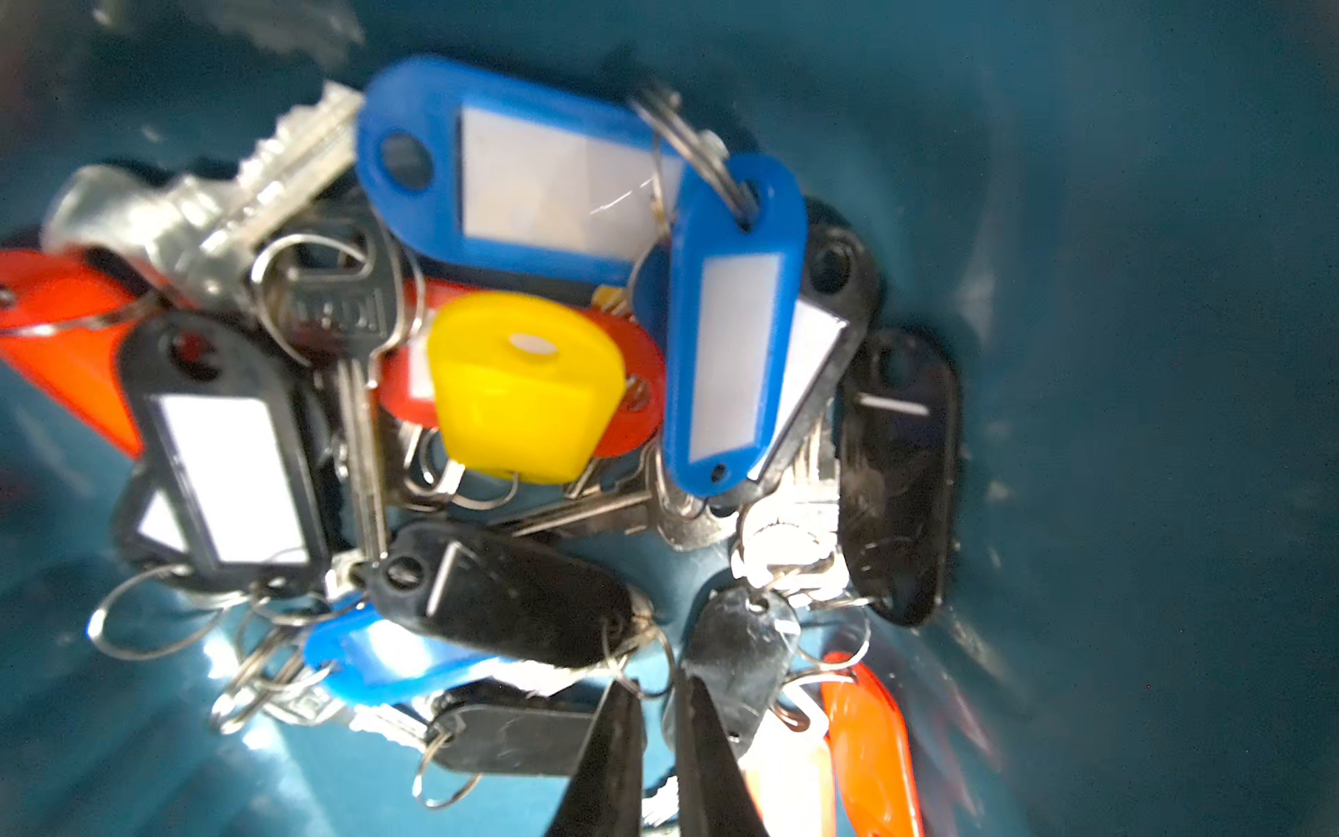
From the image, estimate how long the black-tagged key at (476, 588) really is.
48mm.
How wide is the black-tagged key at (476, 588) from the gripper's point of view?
20mm.
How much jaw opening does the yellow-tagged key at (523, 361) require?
26mm.
